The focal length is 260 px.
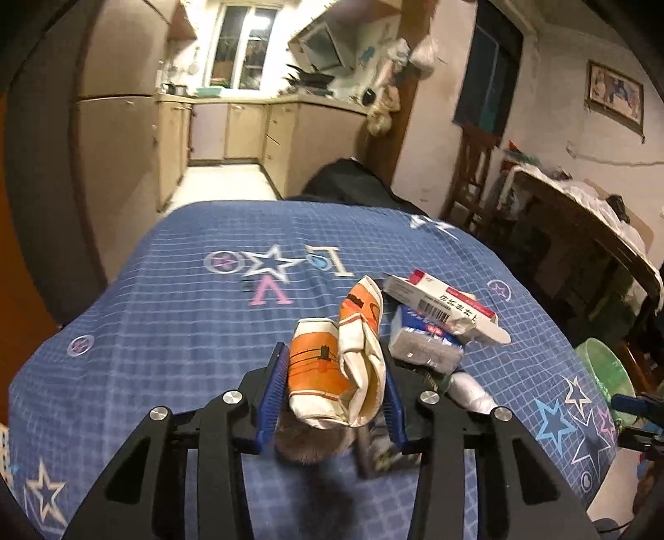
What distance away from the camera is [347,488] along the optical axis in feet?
0.359

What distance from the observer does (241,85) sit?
242.7 centimetres

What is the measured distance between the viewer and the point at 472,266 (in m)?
0.354

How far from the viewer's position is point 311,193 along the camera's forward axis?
54.46 inches

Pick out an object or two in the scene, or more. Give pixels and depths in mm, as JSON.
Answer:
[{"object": "blue-and-white pouch", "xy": [423, 339], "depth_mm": 156}, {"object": "crumpled orange-and-white carton", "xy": [336, 366], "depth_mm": 101}, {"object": "dark packet", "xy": [375, 450], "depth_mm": 124}]

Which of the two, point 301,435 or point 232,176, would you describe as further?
point 232,176

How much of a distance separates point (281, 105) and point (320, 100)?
0.540m

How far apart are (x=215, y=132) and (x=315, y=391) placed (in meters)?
3.102

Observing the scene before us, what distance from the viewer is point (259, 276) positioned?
0.787 feet

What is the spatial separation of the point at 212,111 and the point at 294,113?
160.3cm

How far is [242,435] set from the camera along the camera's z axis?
6.0 centimetres

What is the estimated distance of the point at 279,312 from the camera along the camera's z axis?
209 mm

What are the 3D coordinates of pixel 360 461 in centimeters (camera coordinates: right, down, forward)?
(1.7, 10.4, 12.3)

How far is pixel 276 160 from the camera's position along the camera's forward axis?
70.57 inches

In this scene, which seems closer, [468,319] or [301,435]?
[301,435]

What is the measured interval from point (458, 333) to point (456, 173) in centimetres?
181.5

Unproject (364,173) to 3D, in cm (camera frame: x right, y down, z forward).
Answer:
(19.2, -65.0, 139.4)

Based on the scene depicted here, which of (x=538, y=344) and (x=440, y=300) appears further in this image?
(x=538, y=344)
